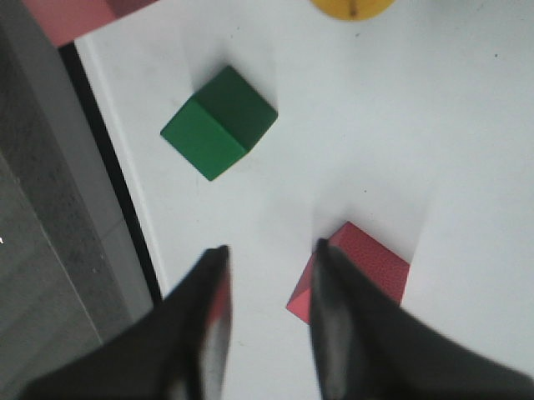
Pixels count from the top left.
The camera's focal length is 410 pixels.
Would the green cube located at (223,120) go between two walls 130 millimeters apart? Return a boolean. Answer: true
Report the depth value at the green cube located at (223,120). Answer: 243 millimeters
